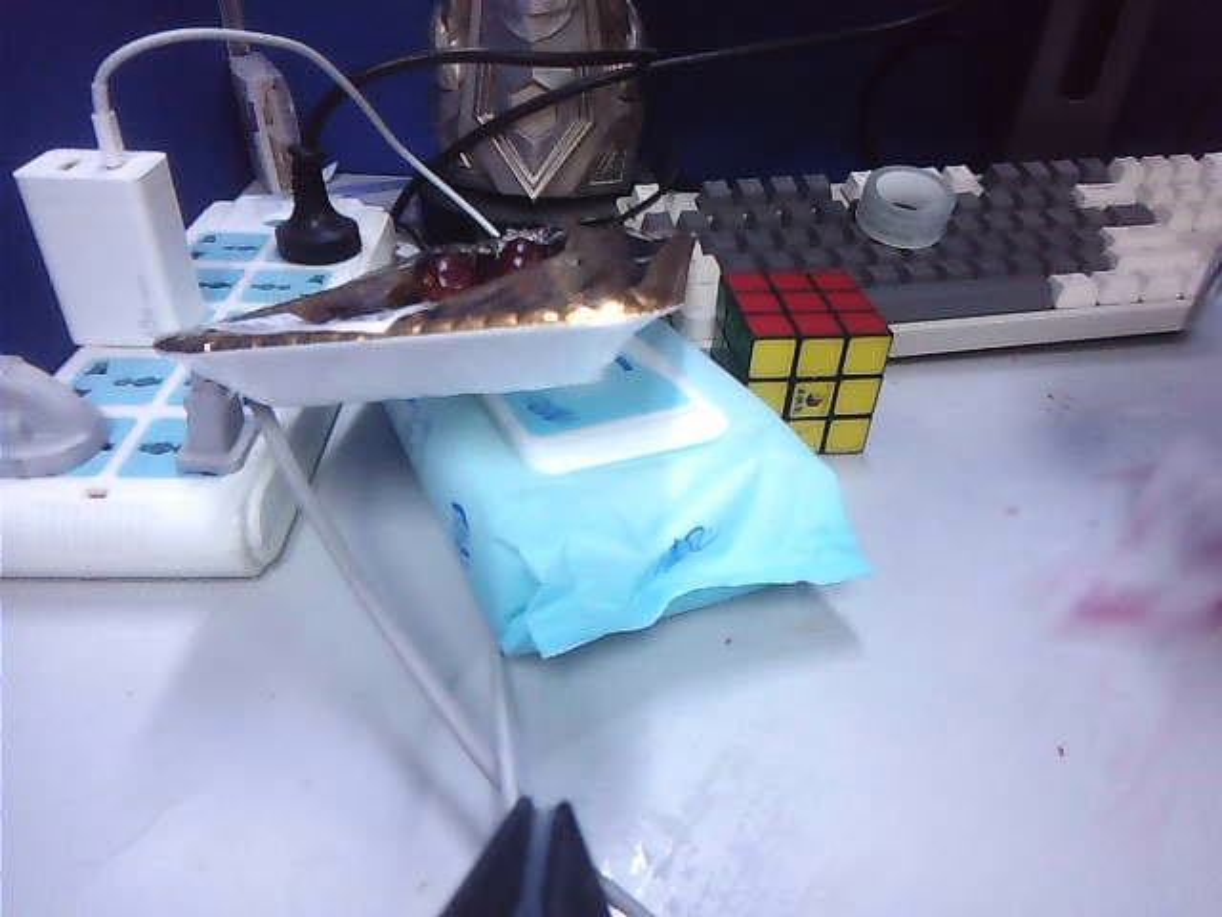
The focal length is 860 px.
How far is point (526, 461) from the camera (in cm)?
26.5
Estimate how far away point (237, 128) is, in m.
0.558
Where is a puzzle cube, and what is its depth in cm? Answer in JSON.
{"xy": [806, 356], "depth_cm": 32.9}
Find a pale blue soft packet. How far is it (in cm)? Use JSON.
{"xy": [650, 518], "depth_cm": 24.8}
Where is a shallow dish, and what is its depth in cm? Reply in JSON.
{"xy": [461, 325], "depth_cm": 20.9}
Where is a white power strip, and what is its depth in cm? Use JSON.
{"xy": [115, 480], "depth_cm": 28.1}
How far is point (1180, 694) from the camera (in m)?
0.263
